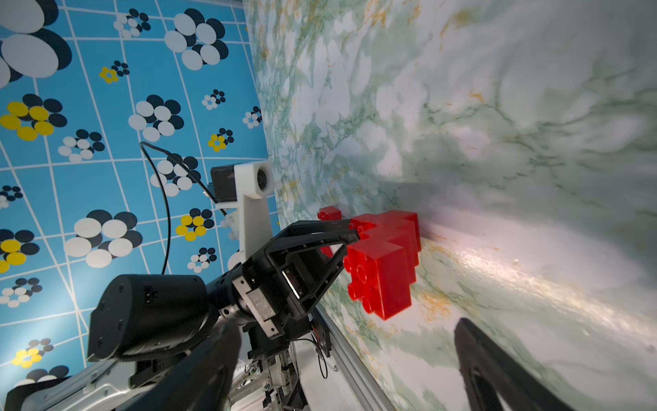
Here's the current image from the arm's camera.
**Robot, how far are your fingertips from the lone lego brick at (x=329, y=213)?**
Roughly 206 millimeters.

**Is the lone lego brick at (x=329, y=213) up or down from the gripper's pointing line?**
Down.

